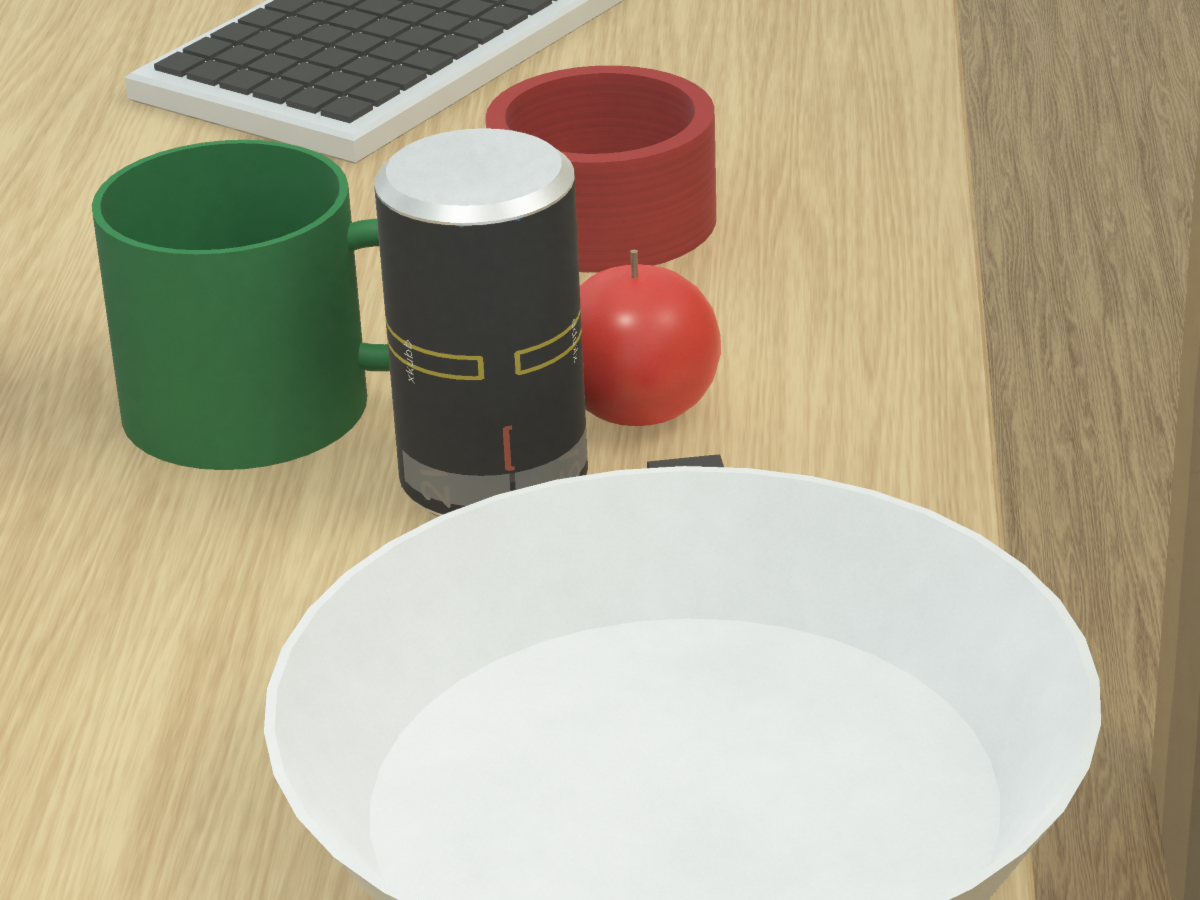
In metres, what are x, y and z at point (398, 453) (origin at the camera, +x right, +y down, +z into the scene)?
(-0.069, 0.001, 1.028)

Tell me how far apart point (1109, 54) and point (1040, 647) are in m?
2.777

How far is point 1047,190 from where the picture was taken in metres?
3.267

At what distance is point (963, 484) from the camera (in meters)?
1.032

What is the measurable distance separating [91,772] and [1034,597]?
29.1 cm

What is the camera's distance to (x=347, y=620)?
909 millimetres

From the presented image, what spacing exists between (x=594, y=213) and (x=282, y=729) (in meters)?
0.363

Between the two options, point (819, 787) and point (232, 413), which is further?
point (232, 413)

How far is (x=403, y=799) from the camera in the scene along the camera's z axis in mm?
886

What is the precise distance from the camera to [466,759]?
35.49 inches

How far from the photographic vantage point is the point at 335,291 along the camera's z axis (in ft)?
3.438

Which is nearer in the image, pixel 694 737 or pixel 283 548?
pixel 694 737

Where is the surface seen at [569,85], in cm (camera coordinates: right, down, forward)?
(-1.2, -14.9, 122.2)

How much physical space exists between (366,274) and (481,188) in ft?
0.726

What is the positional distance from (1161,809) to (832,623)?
1.429 meters

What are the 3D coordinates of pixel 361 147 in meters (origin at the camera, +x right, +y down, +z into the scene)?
(-0.101, -0.128, 1.265)

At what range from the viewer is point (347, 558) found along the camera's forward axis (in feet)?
3.301

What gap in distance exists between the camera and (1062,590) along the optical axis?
260.4 centimetres

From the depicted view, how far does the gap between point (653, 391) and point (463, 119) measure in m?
0.297

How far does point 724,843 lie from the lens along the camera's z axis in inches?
33.96

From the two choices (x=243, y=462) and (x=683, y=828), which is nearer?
(x=683, y=828)
